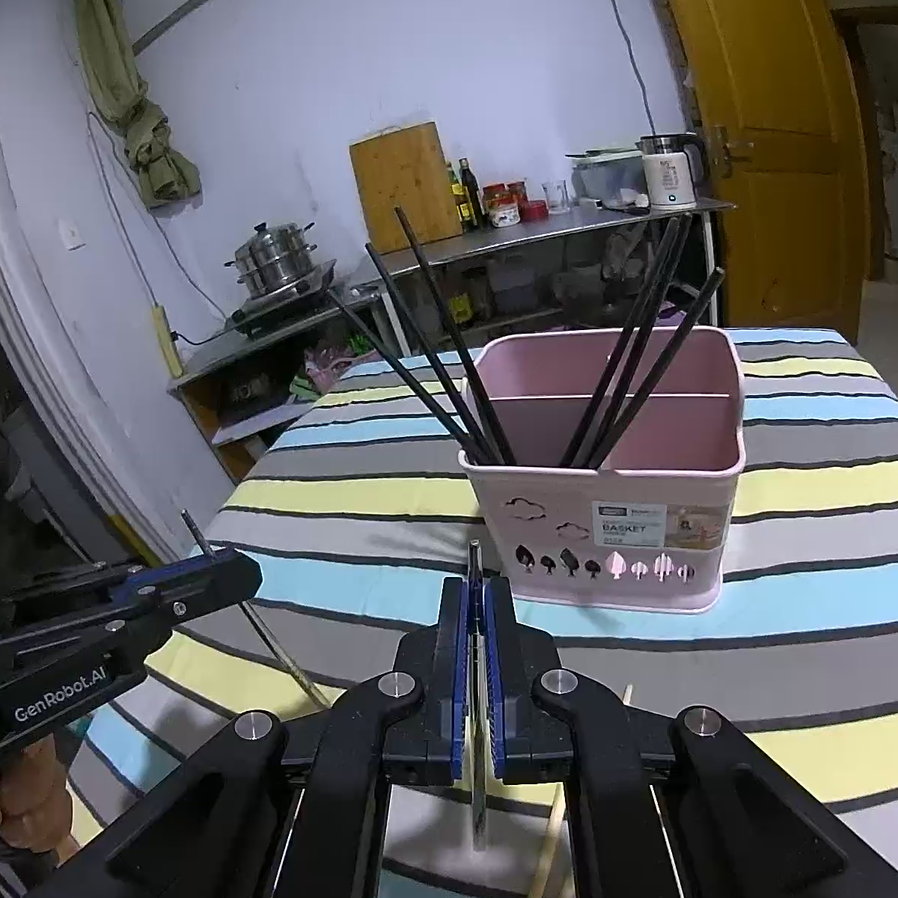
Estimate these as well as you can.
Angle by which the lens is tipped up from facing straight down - 56 degrees
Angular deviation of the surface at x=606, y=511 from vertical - 1 degree
